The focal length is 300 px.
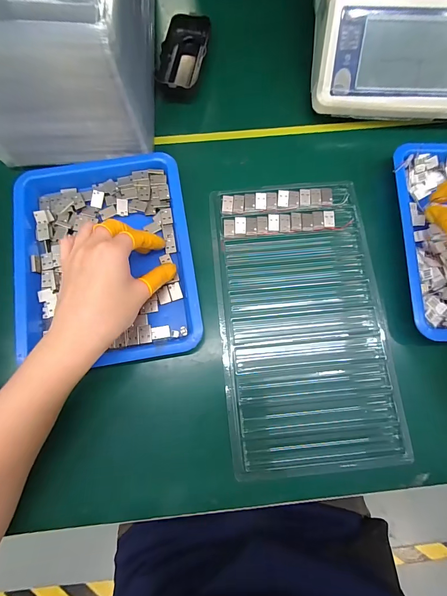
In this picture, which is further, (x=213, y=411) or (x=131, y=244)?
(x=213, y=411)

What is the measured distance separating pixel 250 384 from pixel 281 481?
8.9 cm

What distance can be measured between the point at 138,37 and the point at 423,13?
0.291m

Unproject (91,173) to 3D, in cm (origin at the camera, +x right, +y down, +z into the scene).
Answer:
(-14.8, -13.9, 34.0)

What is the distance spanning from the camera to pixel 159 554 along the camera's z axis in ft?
1.179

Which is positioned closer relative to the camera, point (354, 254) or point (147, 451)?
point (147, 451)

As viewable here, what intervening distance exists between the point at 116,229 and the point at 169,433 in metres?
0.203

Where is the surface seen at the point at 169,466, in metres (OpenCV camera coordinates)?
(-0.052, 0.160, 0.289)

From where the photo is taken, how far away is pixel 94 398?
0.295 meters

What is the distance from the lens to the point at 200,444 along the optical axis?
11.55 inches

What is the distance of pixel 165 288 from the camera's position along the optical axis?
12.29 inches

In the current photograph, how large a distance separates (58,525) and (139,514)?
0.071 metres

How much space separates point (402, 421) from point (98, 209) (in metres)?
0.377

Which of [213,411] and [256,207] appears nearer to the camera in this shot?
[213,411]

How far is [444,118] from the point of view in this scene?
1.134 ft

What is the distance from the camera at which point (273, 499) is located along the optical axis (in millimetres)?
272

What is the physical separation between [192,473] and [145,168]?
316 millimetres

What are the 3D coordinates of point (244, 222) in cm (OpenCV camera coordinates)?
(2.2, -8.2, 32.9)

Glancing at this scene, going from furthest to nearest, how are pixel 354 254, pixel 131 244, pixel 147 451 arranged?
pixel 354 254
pixel 147 451
pixel 131 244

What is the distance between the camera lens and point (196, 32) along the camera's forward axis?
0.379 m

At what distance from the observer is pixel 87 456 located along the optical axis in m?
0.284

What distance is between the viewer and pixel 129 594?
37.1 cm

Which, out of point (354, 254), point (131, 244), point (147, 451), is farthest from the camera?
point (354, 254)
